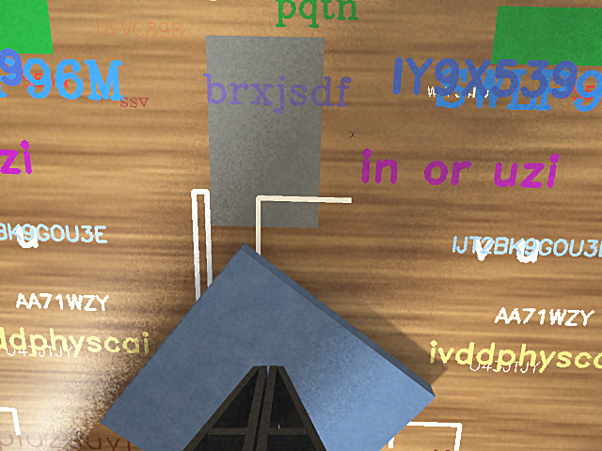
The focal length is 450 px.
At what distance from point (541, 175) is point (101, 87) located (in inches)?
6.25

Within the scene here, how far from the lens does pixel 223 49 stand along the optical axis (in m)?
0.151

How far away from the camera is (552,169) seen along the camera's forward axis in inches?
6.25

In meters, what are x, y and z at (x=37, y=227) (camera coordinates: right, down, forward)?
(-0.100, 0.001, 0.169)

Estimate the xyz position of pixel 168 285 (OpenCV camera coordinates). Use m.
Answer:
(-0.052, 0.023, 0.174)

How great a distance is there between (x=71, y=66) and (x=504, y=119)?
0.495 ft

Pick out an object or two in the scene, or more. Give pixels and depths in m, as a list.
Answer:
- tile [267,332]: 0.169 m

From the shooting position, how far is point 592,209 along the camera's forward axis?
16.2 cm

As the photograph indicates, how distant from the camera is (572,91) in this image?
152 mm

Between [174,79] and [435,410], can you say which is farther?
[435,410]

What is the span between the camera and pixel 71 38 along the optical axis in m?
0.151

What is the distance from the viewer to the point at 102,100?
6.15 inches

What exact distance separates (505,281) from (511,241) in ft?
0.052

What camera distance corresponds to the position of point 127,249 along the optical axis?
0.559ft

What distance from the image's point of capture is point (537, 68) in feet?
0.493

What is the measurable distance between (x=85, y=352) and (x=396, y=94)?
158 mm

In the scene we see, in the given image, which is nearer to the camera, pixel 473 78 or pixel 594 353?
pixel 473 78
